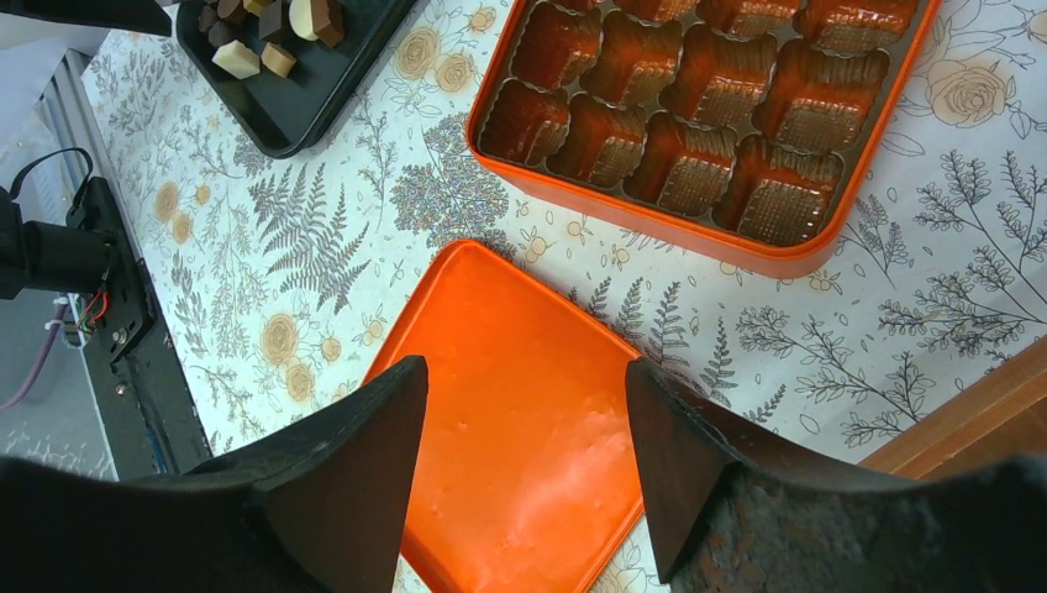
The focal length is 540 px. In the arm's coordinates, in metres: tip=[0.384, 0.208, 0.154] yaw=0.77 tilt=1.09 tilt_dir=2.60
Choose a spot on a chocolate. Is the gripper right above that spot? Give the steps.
Chocolate: at (278, 27)
Where the gripper would land: (653, 374)
Gap right in the picture ≈ -0.283 m
Gap up in the picture ≈ 0.280 m
Picture right, in the arm's axes = (cos(yaw), sin(yaw)) = (cos(0.77), sin(0.77)) = (0.718, 0.696)
Picture up, in the arm's axes = (-sin(yaw), cos(yaw)) = (-0.696, 0.718)
Move = gap right × picture right + gap up × picture up = -0.283 × (0.718, 0.696) + 0.280 × (-0.696, 0.718) = (-0.398, 0.004) m
Goal = tip + move = (0.384, 0.208) + (-0.398, 0.004) = (-0.014, 0.212) m
Length of the move = √((-0.398)² + 0.004²) = 0.398 m
Lined up (within 0.02 m)? 0.398 ≥ 0.02, so no
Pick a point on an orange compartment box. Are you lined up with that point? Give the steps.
Orange compartment box: at (706, 135)
Where the gripper would land: (653, 374)
Gap right in the picture ≈ 0.038 m
Gap up in the picture ≈ 0.109 m
Picture right, in the arm's axes = (cos(yaw), sin(yaw)) = (cos(0.77), sin(0.77)) = (0.718, 0.696)
Picture up, in the arm's axes = (-sin(yaw), cos(yaw)) = (-0.696, 0.718)
Move = gap right × picture right + gap up × picture up = 0.038 × (0.718, 0.696) + 0.109 × (-0.696, 0.718) = (-0.049, 0.105) m
Goal = tip + move = (0.384, 0.208) + (-0.049, 0.105) = (0.335, 0.313) m
Length of the move = √((-0.049)² + 0.105²) = 0.116 m
Lined up (within 0.02 m)? 0.116 ≥ 0.02, so no
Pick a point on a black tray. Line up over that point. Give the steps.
Black tray: at (285, 110)
Where the gripper would land: (653, 374)
Gap right in the picture ≈ -0.292 m
Gap up in the picture ≈ 0.219 m
Picture right, in the arm's axes = (cos(yaw), sin(yaw)) = (cos(0.77), sin(0.77)) = (0.718, 0.696)
Picture up, in the arm's axes = (-sin(yaw), cos(yaw)) = (-0.696, 0.718)
Move = gap right × picture right + gap up × picture up = -0.292 × (0.718, 0.696) + 0.219 × (-0.696, 0.718) = (-0.362, -0.046) m
Goal = tip + move = (0.384, 0.208) + (-0.362, -0.046) = (0.022, 0.162) m
Length of the move = √((-0.362)² + (-0.046)²) = 0.365 m
Lined up to begin with (within 0.02 m)? 0.365 ≥ 0.02, so no
